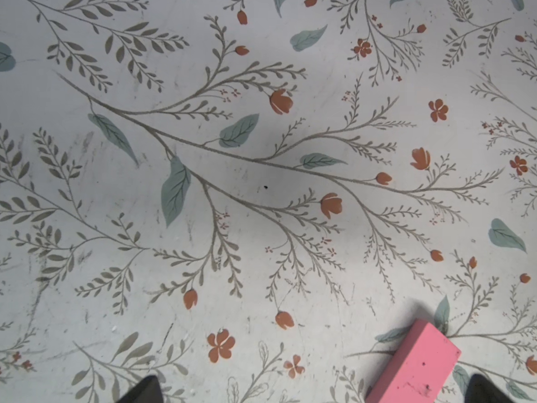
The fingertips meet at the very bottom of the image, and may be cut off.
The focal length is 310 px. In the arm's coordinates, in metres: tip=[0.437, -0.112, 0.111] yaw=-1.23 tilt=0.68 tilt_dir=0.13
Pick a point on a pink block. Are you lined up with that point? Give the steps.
Pink block: at (408, 387)
Going straight down, the gripper lands at: (283, 341)
Gap right in the image ≈ 0.072 m
Gap up in the image ≈ -0.024 m
Image right, in the arm's axes = (cos(yaw), sin(yaw)) = (cos(-1.23), sin(-1.23)) = (0.334, -0.942)
Image up, in the arm's axes = (-sin(yaw), cos(yaw)) = (0.942, 0.334)
Move = gap right × image right + gap up × image up = 0.072 × (0.334, -0.942) + (-0.024) × (0.942, 0.334) = (0.001, -0.076) m
New position = tip + move = (0.437, -0.112) + (0.001, -0.076) = (0.438, -0.188) m
Length of the move = √(0.001² + (-0.076)²) = 0.076 m
Lined up (within 0.02 m)? 0.076 ≥ 0.02, so no
